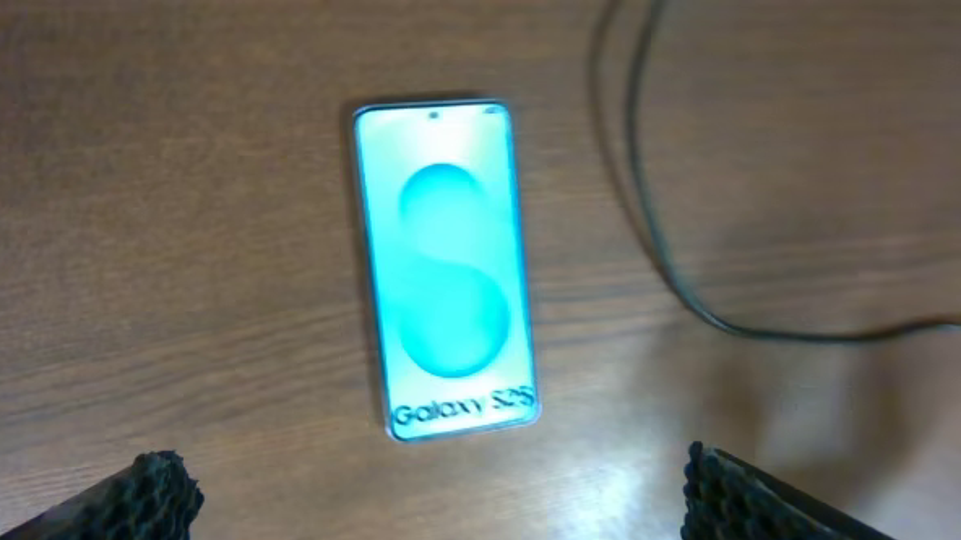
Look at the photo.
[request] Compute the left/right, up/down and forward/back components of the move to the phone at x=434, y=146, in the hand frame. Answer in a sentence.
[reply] In gripper coordinates, the offset from the fingertips to the phone at x=434, y=146 is 0.4 centimeters to the left, 2.8 centimeters up and 16.2 centimeters forward.
